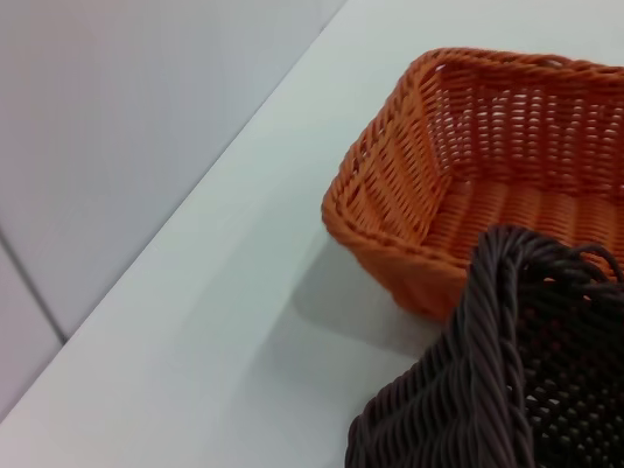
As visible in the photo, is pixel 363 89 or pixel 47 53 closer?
pixel 47 53

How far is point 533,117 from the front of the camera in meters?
0.534

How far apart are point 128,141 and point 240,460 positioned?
0.819 feet

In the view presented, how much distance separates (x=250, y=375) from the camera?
0.474 metres

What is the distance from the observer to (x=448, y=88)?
547 millimetres

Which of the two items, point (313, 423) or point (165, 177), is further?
point (165, 177)

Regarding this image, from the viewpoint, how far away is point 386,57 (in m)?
0.730

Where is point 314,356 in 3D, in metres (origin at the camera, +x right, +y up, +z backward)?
(0.002, -0.083, -0.478)

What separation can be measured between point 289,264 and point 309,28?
322 millimetres

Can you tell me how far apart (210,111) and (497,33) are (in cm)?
31.2

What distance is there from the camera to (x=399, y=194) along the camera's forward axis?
1.673 ft

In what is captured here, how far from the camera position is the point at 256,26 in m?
0.657

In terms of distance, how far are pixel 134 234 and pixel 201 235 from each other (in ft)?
0.172

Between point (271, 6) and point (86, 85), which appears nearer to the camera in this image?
point (86, 85)

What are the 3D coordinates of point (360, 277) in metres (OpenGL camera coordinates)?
(0.036, -0.032, -0.522)

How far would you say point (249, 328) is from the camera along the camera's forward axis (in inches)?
19.84

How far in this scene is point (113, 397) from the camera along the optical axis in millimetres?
479

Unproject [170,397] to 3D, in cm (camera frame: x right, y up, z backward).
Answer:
(-9.4, -10.9, -47.1)

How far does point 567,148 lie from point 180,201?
0.319 meters

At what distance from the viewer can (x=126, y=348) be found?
509mm

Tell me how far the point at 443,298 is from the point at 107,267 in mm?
272
